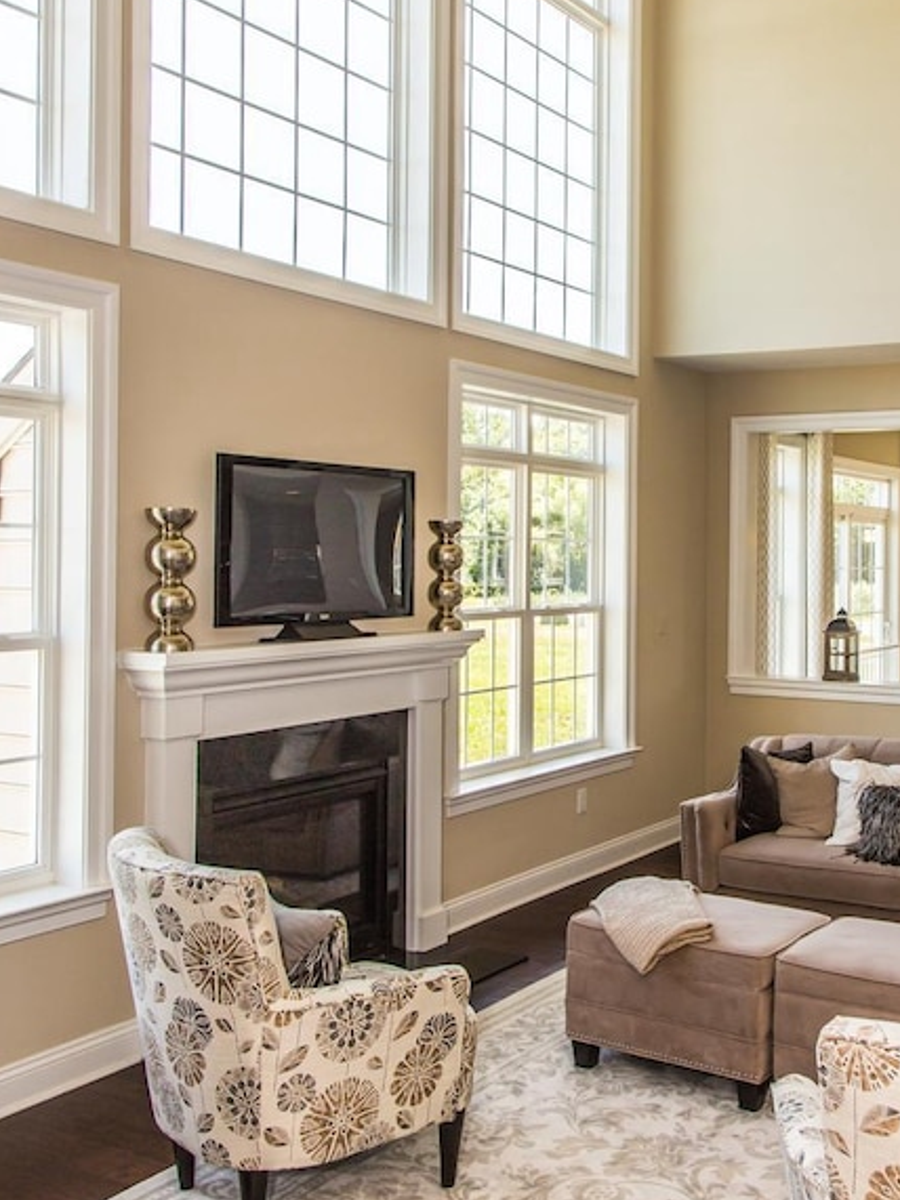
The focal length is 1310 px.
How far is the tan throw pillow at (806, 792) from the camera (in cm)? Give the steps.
Opposite edges: (814, 760), (814, 839)
True size ≈ 33.7 cm
Apparent size = 839 − 760 = 79 px
Distance = focal length × true size / apparent size = 1310 × 33.7 / 79 = 558.8 cm
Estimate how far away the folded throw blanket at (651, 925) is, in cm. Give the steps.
Opposite edges: (612, 944), (701, 894)
True size ≈ 30.8 cm
Apparent size = √((701 − 612)² + (944 − 894)²) = 102 px
Distance = focal length × true size / apparent size = 1310 × 30.8 / 102 = 395.6 cm
